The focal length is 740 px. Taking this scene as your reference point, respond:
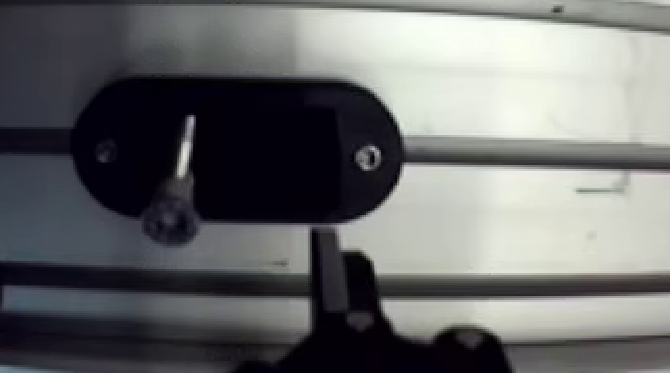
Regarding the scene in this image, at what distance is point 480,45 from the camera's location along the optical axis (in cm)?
23.1

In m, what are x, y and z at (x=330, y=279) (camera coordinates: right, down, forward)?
(-0.001, 0.018, 0.144)

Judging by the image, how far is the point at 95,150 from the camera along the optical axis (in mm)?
223

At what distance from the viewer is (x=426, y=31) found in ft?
0.750

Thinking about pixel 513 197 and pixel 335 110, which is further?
pixel 513 197

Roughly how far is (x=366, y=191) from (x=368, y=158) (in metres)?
0.010

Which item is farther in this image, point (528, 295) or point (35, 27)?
point (528, 295)

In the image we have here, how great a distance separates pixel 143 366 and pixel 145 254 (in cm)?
4.2

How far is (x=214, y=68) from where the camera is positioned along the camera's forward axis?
22.7cm

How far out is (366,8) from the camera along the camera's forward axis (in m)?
0.226

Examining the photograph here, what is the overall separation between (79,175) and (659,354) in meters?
0.229

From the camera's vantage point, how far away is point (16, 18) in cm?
21.6

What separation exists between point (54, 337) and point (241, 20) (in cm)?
13.4

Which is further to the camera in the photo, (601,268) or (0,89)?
(601,268)

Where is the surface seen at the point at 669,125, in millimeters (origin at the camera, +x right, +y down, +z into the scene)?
(120, -21, 244)

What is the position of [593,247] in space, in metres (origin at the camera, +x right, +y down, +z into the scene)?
(0.095, 0.022, 0.258)

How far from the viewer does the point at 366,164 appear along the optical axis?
0.751ft

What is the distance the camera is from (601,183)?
250 mm

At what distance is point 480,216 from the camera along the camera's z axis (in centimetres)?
25.0

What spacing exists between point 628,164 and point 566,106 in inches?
1.36

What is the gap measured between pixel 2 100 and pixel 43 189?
3.3 cm
